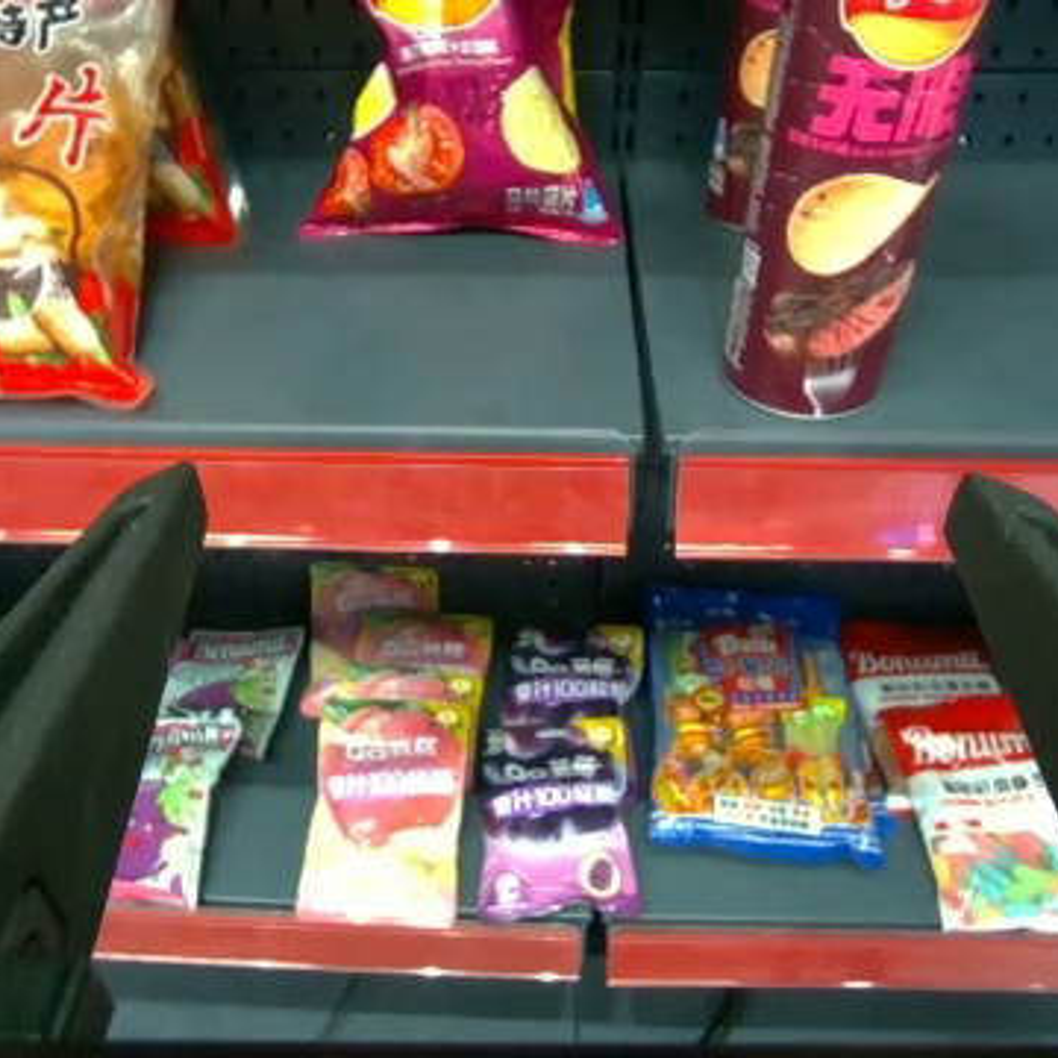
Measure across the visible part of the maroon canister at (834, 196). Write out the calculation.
True span ~ 6.0 cm
Edges: (756, 180), (926, 216)
Apparent span = sqrt((926 - 756)**2 + (216 - 180)**2) = 174 px
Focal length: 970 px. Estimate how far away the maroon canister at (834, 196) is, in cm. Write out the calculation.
Depth = focal length * true span / apparent span = 970 * 6.0 / 174 = 33.4 cm
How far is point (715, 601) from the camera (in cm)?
80.6
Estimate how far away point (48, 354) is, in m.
0.395
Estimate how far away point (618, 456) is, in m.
0.378
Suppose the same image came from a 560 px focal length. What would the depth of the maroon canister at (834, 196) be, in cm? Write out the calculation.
Depth = focal length * true span / apparent span = 560 * 6.0 / 174 = 19.3 cm
